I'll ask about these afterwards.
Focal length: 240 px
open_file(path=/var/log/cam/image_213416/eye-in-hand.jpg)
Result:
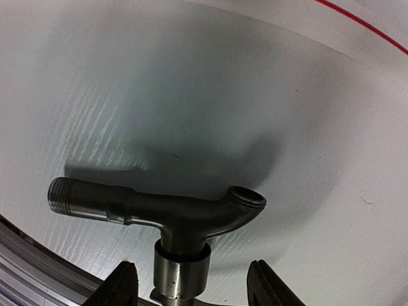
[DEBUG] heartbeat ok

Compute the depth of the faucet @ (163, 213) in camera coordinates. Roughly 105 mm.
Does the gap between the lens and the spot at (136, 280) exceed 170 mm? No.
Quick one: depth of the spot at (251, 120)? Roughly 109 mm.
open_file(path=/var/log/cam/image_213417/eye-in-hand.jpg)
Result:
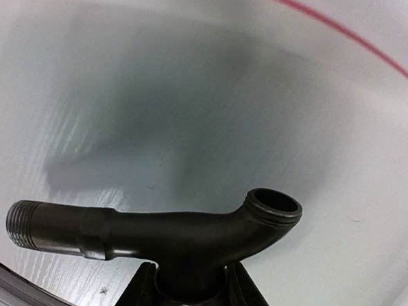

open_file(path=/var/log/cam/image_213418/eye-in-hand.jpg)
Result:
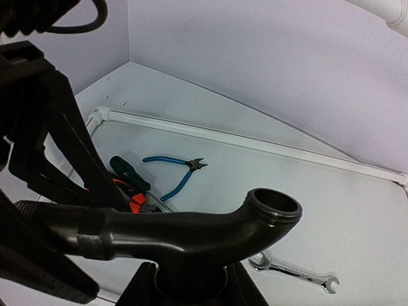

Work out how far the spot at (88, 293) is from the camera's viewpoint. Roughly 69 mm.
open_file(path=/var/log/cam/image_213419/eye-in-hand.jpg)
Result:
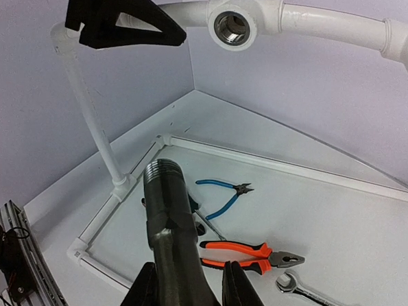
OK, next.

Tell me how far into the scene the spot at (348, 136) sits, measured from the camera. Roughly 552 mm.
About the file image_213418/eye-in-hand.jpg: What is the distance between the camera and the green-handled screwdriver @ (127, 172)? Roughly 418 mm.
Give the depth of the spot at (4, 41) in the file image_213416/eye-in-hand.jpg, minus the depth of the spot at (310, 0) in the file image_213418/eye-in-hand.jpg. -316 mm.
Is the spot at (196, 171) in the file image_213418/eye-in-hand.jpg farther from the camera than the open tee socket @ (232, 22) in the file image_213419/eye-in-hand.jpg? Yes.
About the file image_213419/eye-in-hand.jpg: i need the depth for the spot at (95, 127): Roughly 391 mm.
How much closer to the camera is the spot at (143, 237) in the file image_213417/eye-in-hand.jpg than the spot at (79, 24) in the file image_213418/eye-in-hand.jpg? 424 mm.
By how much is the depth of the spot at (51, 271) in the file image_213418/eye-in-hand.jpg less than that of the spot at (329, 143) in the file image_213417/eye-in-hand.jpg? 49 mm.
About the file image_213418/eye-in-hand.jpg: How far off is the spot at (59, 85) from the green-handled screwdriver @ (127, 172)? Roughly 335 mm.
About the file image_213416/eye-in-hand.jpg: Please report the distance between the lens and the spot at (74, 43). Roughly 94 mm.
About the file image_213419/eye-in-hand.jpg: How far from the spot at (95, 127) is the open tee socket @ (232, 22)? Roughly 319 mm.
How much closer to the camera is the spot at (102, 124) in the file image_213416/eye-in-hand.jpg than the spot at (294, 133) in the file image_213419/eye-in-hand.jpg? 529 mm.
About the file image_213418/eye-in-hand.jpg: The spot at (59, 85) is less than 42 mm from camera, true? No.
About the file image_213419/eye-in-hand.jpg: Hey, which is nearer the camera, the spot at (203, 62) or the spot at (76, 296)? The spot at (76, 296).
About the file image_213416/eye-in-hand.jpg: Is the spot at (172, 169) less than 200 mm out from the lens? Yes.
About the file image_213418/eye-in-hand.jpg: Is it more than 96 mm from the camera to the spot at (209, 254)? No.
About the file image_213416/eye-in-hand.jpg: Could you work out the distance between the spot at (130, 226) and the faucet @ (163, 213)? Roughly 35 mm.
